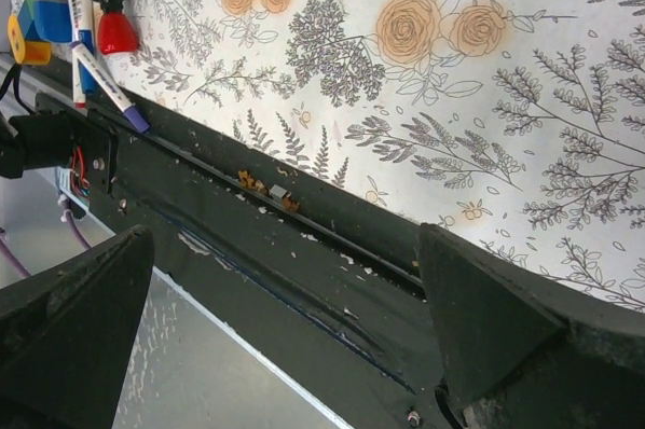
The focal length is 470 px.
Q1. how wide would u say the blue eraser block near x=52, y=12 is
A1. Maybe 3.6 cm.

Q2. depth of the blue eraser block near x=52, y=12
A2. Its depth is about 49.9 cm.

